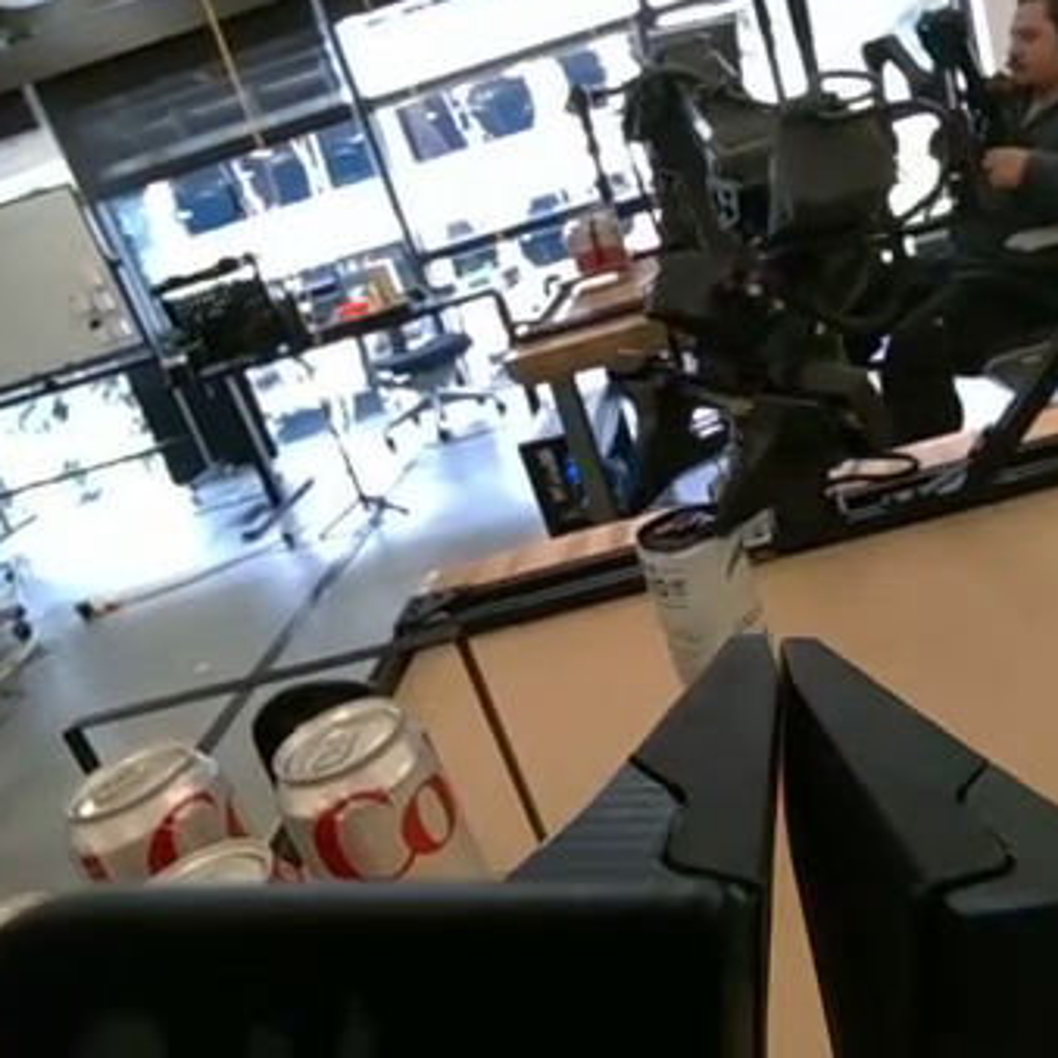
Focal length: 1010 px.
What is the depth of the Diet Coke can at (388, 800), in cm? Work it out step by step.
Real span ≈ 6.3 cm
Endpoints: (295, 841), (445, 777)
Span in pixels = √((445 - 295)² + (841 - 777)²) = 163 px
Depth = focal length × real span / span in pixels = 1010 × 6.3 / 163 = 39.0 cm
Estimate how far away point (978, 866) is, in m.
0.06
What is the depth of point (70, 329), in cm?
409.2
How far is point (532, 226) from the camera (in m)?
4.22
